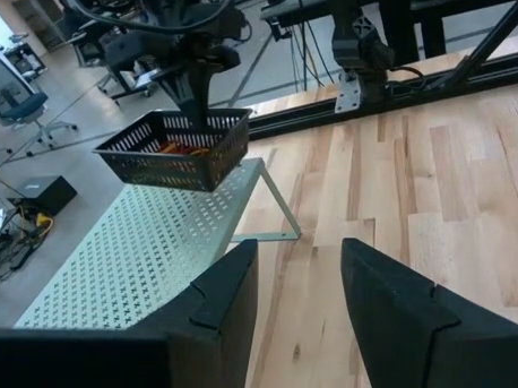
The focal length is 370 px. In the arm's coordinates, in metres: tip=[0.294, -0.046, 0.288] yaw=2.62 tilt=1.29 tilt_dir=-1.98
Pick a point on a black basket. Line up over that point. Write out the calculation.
Black basket: pixel (186, 172)
Where the gripper would land: below the picture
Error right in the picture ≈ -0.139 m
Error up in the picture ≈ 0.236 m
Picture right, in the arm's axes = (cos(yaw), sin(yaw)) = (cos(2.62), sin(2.62)) = (-0.867, 0.498)
Picture up, in the arm's axes = (-sin(yaw), cos(yaw)) = (-0.498, -0.867)
Move = error right · picture right + error up · picture up = -0.139 · (-0.867, 0.498) + 0.236 · (-0.498, -0.867) = (0.003, -0.274) m
Goal = tip + move = (0.294, -0.046) + (0.003, -0.274) = (0.297, -0.320) m
Distance to move = √(0.003² + (-0.274)²) = 0.274 m
Lined up already (within 0.02 m)? 0.274 ≥ 0.02, so no
